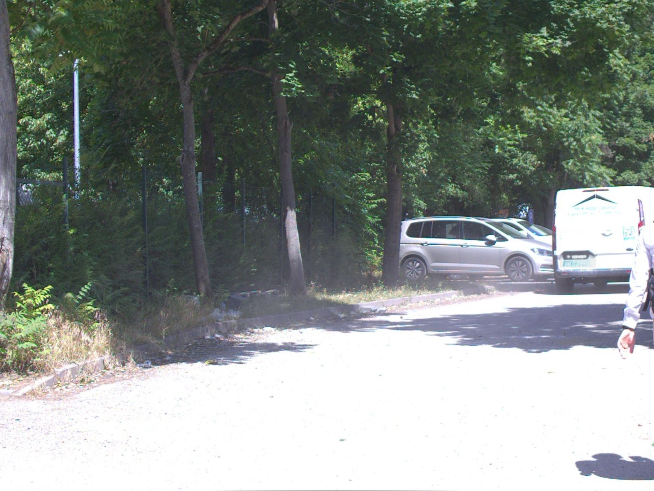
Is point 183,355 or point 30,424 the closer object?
point 30,424

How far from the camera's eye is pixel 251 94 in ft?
78.7

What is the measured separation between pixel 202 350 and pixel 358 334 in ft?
8.85

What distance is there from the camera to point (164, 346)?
15.3 metres

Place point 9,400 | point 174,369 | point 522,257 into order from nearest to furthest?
point 9,400 < point 174,369 < point 522,257

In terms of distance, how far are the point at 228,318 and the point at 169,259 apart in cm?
185

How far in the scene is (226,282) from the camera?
2236cm

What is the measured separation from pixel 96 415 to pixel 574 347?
21.7ft

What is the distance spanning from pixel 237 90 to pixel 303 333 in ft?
28.5

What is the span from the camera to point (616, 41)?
2560 cm

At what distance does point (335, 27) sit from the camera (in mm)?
22262

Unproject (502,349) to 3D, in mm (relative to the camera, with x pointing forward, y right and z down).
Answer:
(15611, 1958, 1150)

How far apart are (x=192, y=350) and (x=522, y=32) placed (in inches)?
468

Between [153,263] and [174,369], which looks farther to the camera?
[153,263]

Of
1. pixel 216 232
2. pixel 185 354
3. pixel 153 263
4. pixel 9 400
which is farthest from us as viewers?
pixel 216 232

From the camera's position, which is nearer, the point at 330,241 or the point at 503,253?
the point at 330,241

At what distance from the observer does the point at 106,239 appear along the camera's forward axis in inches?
651

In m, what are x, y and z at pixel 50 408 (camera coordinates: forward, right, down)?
(11.42, -2.26, 1.32)

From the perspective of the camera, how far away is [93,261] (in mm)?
15904

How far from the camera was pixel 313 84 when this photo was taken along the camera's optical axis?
72.5ft

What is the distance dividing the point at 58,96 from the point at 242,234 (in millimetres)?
6423

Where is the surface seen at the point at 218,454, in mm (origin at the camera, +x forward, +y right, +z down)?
(9334, -719, 1383)

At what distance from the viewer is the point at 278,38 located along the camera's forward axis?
26.3 meters
